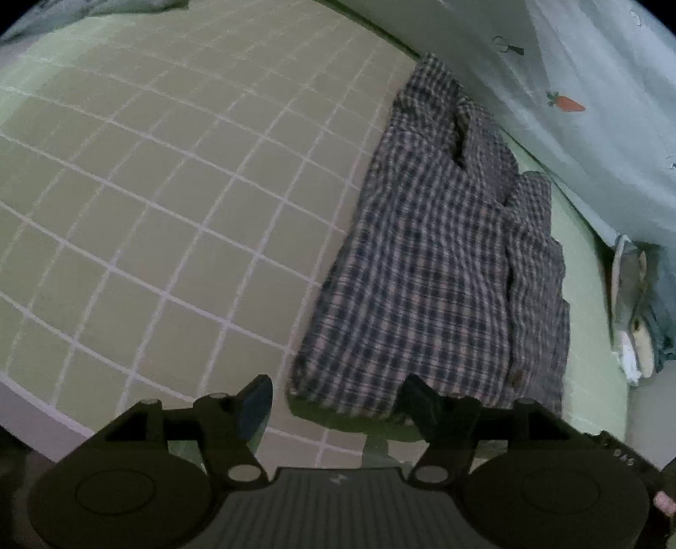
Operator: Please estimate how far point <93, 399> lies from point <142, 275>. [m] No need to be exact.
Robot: Close to 0.07 m.
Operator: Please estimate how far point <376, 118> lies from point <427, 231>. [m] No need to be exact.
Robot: Close to 0.15 m.
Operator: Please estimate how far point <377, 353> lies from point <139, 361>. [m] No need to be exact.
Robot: Close to 0.13 m.
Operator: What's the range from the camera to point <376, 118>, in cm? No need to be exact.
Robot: That's 30 cm.
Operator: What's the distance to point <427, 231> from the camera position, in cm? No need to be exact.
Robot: It's 22 cm away.
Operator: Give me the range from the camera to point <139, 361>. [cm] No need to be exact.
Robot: About 14 cm from the camera.
